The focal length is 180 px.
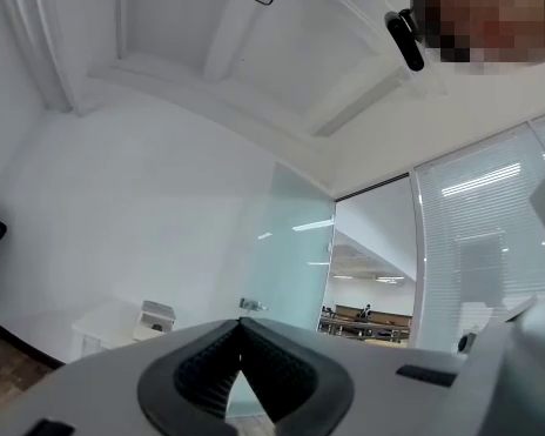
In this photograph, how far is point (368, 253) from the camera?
9.479 ft

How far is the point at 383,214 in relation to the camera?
3093 mm

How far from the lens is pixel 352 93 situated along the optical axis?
1876mm

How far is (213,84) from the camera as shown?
72.96 inches

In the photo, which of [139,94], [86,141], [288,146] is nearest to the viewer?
[86,141]

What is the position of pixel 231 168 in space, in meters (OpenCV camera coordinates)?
(-0.354, -0.452, 1.553)

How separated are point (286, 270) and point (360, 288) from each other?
5685 millimetres

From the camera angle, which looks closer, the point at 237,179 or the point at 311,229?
the point at 237,179

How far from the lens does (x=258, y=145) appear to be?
180.2cm

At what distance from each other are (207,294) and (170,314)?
1.303ft

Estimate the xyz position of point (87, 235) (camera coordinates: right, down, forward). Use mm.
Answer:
(-1259, 96, 816)

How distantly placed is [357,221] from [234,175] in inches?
81.58

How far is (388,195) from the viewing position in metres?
2.848

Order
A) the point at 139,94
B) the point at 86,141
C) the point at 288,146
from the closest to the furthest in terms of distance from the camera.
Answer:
the point at 86,141, the point at 139,94, the point at 288,146

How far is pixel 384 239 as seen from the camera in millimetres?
3151

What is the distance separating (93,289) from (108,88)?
1.845 metres

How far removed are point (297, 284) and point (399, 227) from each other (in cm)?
279.6

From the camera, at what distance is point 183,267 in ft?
3.766

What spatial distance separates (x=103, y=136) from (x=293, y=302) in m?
2.218

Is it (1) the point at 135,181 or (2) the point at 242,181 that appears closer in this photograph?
(1) the point at 135,181

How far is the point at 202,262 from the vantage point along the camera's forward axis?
4.036 ft

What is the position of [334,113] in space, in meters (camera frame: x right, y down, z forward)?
(0.842, -1.367, 2.193)
